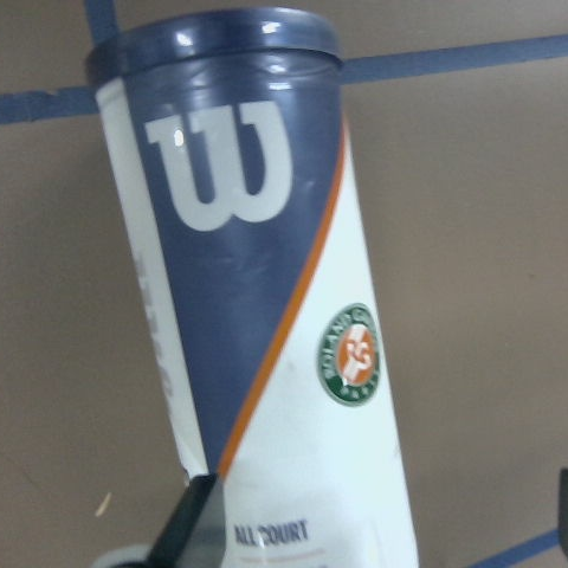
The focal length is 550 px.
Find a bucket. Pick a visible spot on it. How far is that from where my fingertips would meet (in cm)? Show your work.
Where the fingertips would meet: at (387, 482), depth ≈ 16.0 cm
Bucket: at (263, 333), depth ≈ 15.5 cm
Ahead = object depth - fingertip depth = 15.5 - 16.0 = -0.5 cm
Right of the fingertips ≈ -3.5 cm
Down from the fingertips ≈ -4.4 cm
Total distance = √(ahead² + right² + down²) = √((-0.5)² + (-3.5)² + (-4.4)²) = 5.6 cm
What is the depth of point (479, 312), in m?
0.268
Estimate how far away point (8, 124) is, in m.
0.198
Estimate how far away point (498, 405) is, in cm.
27.7
